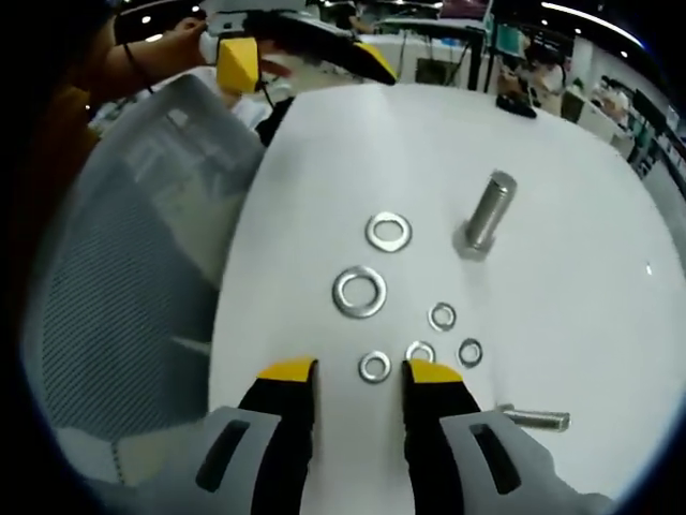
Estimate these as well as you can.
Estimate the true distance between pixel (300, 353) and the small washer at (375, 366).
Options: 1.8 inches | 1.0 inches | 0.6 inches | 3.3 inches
1.8 inches
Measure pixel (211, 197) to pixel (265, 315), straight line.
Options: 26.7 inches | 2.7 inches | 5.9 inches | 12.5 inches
5.9 inches
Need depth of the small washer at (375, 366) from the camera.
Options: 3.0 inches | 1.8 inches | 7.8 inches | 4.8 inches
4.8 inches
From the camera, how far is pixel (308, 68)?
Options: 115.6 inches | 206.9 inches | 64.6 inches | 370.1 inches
115.6 inches
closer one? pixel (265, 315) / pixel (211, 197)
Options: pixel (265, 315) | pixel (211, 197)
pixel (265, 315)
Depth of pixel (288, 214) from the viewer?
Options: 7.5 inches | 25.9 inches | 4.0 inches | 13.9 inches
7.5 inches
